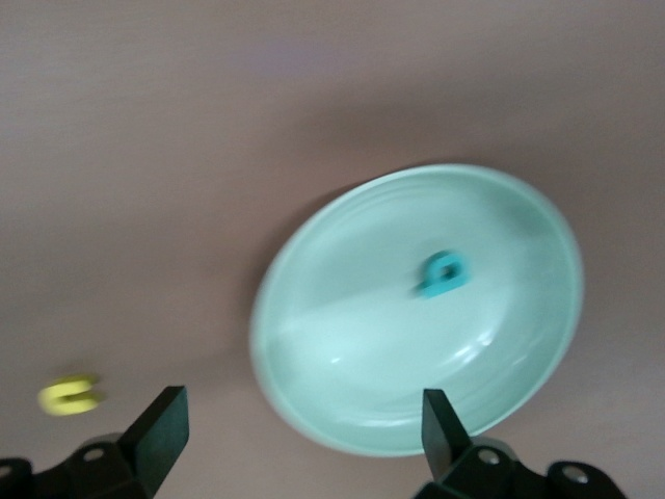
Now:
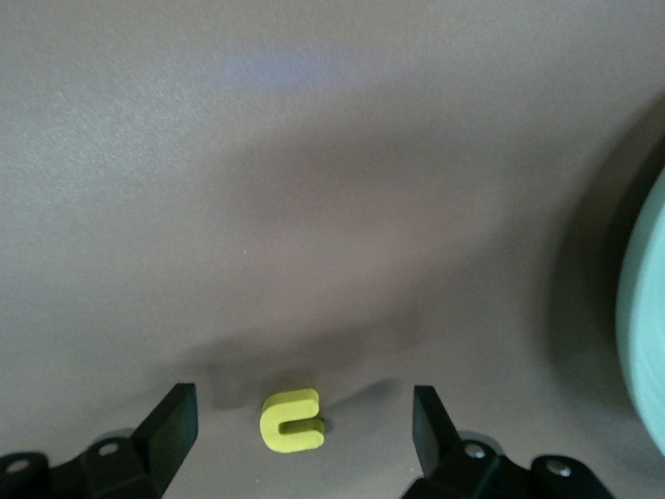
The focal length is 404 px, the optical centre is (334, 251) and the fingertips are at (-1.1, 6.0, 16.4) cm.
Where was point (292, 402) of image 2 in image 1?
[71, 383]
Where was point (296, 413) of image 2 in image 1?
[74, 389]
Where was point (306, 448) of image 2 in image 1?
[78, 412]
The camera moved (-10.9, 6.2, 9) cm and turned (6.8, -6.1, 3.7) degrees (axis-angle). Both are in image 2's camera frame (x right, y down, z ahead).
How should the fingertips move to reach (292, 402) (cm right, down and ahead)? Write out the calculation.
In image 1: (71, 383)
Lens distortion: small
Without the rotation = (71, 383) rotated by (-6.8, 6.1, -3.7) degrees = (128, 444)
Disparity in x = 128 - 292 = -164 px
Pixels from centre = 128 - 334 = -206 px
Depth = (focal length * move right - pixels from centre * move ahead) / disparity = (404 * (-10.9) - (-206) * 9) / (-164) = (-4403.6 - (-1854)) / (-164) = -2549.6 / (-164) = 15.5 cm
Right of the camera = (x - centre x) * depth / focal length = (292 - 334) * 15.5 / 404 = -1.6 cm
Down from the camera = (y - centre y) * depth / focal length = (402 - 251) * 15.5 / 404 = 5.8 cm
Offset = (right, down, depth) - fingertips = (-1.6, 5.8, 15.5) - (-1.1, 6.0, 16.4) = (-0.5, -0.2, -0.9) cm
If I closed now, would that point be between the fingertips? yes
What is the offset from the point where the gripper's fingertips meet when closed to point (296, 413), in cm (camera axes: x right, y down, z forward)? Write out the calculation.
In image 1: (74, 389)
Lens distortion: small
Without the rotation = (74, 389) rotated by (-6.8, 6.1, -3.7) degrees = (131, 450)
Disparity in x = 131 - 296 = -165 px
Pixels from centre = 131 - 334 = -203 px
Depth = (focal length * move right - pixels from centre * move ahead) / disparity = (404 * (-10.9) - (-203) * 9) / (-165) = (-4403.6 - (-1827)) / (-165) = -2576.6 / (-165) = 15.6 cm
Right of the camera = (x - centre x) * depth / focal length = (296 - 334) * 15.6 / 404 = -1.5 cm
Down from the camera = (y - centre y) * depth / focal length = (413 - 251) * 15.6 / 404 = 6.3 cm
Offset = (right, down, depth) - fingertips = (-1.5, 6.3, 15.6) - (-1.1, 6.0, 16.4) = (-0.4, 0.3, -0.8) cm
If I closed now, would that point be between the fingertips? yes
